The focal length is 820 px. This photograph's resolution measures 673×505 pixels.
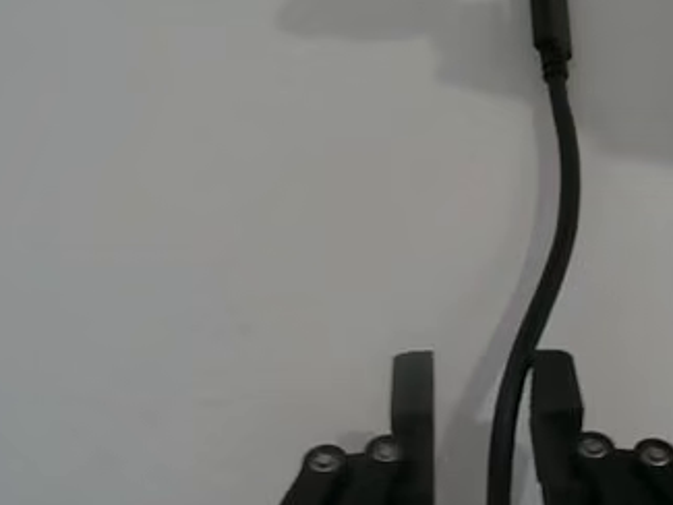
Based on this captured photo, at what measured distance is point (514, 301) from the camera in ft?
0.705

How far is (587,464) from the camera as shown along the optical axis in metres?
0.144

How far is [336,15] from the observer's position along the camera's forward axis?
0.906ft

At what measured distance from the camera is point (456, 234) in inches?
8.98

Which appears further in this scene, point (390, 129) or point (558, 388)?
point (390, 129)

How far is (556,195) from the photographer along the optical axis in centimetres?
22.9

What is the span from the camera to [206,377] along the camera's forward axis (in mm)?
219

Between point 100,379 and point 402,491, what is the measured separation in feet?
0.349

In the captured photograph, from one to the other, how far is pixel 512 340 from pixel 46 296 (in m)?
0.129

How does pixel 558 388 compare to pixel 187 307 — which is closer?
pixel 558 388

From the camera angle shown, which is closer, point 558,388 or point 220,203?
point 558,388

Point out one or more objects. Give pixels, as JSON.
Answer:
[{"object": "thin black data cable", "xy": [568, 158]}]

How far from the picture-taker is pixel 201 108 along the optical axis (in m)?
0.263

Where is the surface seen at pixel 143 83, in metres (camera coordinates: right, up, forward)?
(-0.059, 0.052, 0.271)

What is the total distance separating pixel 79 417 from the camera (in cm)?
22.0

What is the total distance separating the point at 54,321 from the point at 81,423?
0.032 metres

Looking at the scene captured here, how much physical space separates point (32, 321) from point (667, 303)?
0.557ft

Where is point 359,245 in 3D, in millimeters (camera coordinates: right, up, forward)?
(7, 2, 231)
